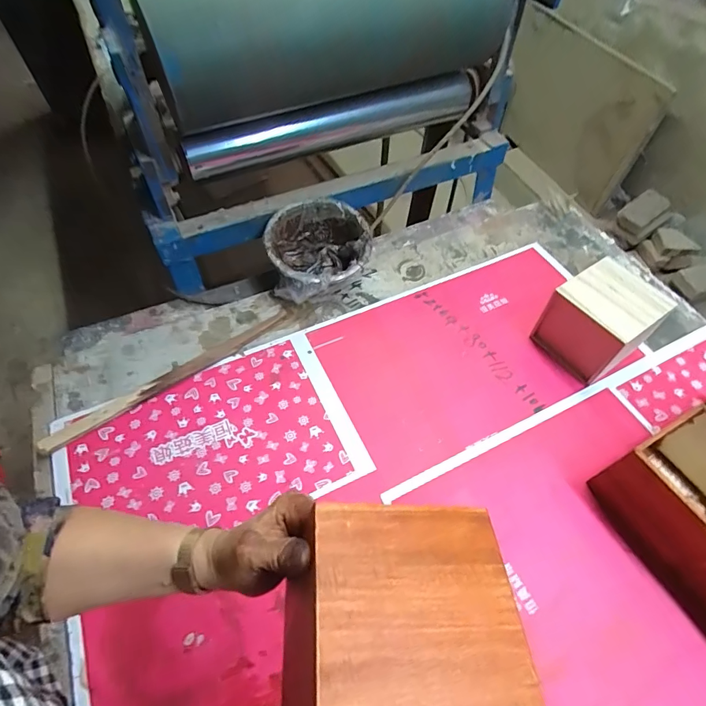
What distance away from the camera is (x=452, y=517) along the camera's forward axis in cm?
29.7

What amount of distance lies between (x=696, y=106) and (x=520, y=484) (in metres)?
1.45

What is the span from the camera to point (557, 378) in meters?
0.71

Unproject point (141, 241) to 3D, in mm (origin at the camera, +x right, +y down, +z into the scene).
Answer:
(-688, -362, 1397)

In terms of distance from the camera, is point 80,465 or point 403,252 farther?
point 403,252

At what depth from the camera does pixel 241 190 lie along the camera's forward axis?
873 millimetres

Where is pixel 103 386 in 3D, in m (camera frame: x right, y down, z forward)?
(-0.402, 0.053, 0.690)

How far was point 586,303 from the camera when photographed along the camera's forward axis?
2.116ft

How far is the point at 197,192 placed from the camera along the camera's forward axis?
843 millimetres

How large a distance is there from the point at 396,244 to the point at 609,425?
52.8 cm

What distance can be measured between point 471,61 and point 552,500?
0.90m

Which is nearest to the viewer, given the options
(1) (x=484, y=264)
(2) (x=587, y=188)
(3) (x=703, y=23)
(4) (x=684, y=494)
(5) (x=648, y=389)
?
(4) (x=684, y=494)

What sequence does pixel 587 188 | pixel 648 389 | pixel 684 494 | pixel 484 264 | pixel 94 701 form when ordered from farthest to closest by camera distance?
pixel 587 188, pixel 484 264, pixel 648 389, pixel 684 494, pixel 94 701

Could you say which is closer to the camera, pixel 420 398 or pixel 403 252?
pixel 420 398

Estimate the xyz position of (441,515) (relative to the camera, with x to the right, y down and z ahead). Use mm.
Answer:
(61, 112, 297)

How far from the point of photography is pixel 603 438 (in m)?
0.65

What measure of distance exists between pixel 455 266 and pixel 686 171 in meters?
1.24

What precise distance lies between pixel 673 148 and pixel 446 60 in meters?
1.03

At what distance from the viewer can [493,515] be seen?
587 millimetres

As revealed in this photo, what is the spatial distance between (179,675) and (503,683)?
16.23 inches

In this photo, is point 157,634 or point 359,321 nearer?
point 157,634

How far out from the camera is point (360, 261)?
2.527ft

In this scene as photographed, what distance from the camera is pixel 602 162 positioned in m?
1.65
